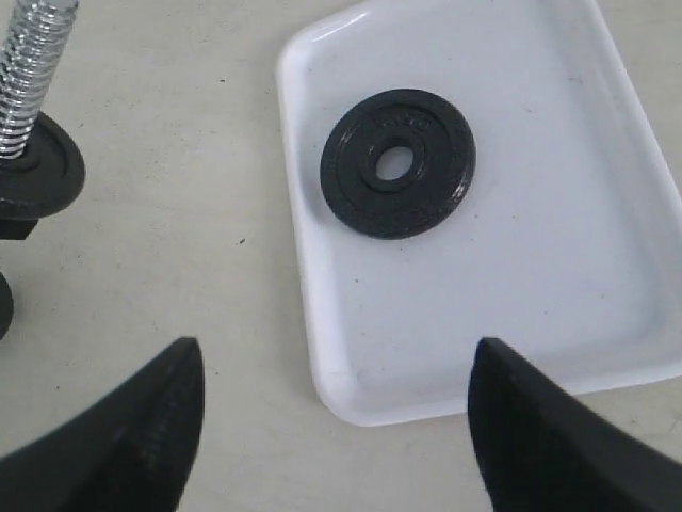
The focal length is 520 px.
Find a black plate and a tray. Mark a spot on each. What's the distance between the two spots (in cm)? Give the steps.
Black plate: pixel (396, 162), depth ≈ 31.8 cm
Tray: pixel (554, 321), depth ≈ 26.1 cm
Offset in the image plane ≈ 11.2 cm
Depth offset = 31.8 − 26.1 = 5.7 cm
Straight-line distance = √(offset in the image plane² + depth offset²) = √(11.2² + 5.7²) = 12.6 cm
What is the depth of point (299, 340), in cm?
30.7
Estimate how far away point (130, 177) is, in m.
0.398
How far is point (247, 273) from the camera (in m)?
0.335
